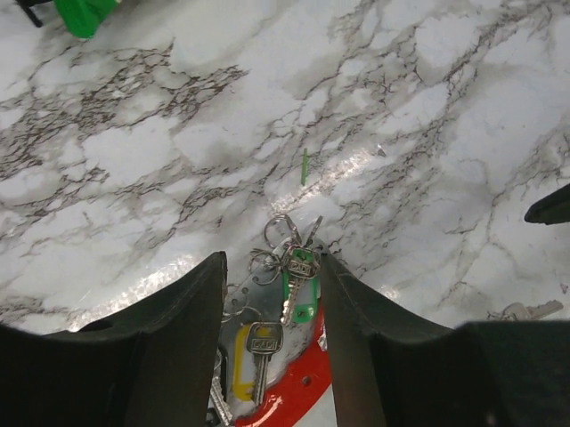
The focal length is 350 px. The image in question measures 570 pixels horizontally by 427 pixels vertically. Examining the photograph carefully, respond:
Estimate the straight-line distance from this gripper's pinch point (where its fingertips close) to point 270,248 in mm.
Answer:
93

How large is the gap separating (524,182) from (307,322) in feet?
0.697

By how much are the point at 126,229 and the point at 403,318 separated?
0.649 feet

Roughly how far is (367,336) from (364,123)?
227 mm

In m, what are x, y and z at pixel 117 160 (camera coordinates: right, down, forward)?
(-0.114, -0.038, 0.233)

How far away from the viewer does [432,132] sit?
0.908ft

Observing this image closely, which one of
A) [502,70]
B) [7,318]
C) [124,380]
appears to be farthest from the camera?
[502,70]

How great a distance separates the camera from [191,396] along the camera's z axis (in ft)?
0.320

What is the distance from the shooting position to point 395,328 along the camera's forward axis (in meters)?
0.073

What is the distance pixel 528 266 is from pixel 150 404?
0.982 ft

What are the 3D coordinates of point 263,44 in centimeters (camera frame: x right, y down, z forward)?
(-1.8, -13.1, 26.3)

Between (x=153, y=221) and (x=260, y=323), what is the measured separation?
9.7cm

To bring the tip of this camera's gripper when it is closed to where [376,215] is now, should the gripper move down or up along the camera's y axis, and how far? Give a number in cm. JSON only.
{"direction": "up", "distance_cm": 2.0}

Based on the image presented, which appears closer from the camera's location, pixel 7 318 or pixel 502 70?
pixel 7 318

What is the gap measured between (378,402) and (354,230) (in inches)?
7.72

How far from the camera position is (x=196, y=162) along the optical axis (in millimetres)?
242

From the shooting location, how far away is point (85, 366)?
49 millimetres

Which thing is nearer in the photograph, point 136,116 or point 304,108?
point 136,116

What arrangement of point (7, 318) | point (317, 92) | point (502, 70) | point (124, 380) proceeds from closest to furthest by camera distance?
point (124, 380) < point (7, 318) < point (317, 92) < point (502, 70)

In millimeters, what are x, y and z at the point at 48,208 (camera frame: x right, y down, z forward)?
(-153, -6, 221)

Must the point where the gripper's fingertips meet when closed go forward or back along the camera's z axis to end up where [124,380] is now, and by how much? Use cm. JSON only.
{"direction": "back", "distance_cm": 9.1}

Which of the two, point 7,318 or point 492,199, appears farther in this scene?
point 492,199

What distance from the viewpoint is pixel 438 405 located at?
0.043 meters

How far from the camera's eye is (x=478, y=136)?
28.4 cm

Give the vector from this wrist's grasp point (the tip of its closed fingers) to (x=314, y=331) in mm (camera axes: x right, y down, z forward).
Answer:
(25, 59, 88)

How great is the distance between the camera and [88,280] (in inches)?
8.62

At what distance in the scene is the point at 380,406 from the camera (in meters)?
0.063
